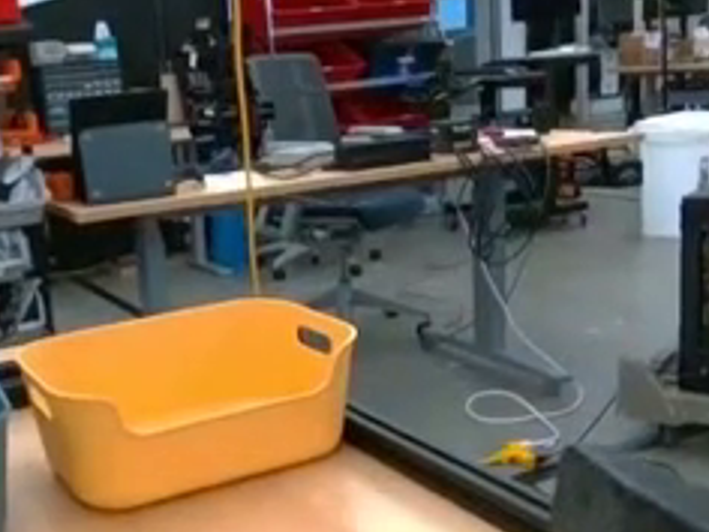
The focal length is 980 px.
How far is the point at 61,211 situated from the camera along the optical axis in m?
2.181

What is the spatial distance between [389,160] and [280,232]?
3.550 ft

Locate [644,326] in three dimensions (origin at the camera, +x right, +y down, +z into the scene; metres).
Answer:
(0.929, 0.205, 3.449)

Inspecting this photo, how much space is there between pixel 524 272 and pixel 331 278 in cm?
91.7

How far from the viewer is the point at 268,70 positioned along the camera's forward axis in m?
3.534

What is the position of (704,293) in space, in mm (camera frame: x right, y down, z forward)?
(795, 68, 2466)

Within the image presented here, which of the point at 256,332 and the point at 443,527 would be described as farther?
the point at 256,332

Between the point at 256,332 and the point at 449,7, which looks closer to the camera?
the point at 256,332

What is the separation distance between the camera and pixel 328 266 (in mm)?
3796

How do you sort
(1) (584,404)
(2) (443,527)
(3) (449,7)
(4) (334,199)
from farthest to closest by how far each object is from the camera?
(3) (449,7)
(4) (334,199)
(1) (584,404)
(2) (443,527)

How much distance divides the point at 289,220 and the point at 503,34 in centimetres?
205.6

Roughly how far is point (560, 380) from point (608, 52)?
2.712 metres

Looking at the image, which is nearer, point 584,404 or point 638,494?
point 638,494

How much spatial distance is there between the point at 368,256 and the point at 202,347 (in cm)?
314.2

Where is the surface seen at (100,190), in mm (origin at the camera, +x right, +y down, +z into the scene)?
(-610, -181, 2284)

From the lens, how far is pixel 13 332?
220.7 cm

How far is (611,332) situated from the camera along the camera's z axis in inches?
133.86

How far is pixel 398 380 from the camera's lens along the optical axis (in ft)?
10.200

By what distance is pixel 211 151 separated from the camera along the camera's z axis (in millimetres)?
2925

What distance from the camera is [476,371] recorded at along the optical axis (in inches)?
123.08

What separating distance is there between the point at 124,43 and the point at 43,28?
0.350m

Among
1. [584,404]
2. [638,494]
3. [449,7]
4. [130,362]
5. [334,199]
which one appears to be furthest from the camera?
[449,7]

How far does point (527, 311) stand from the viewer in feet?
12.101
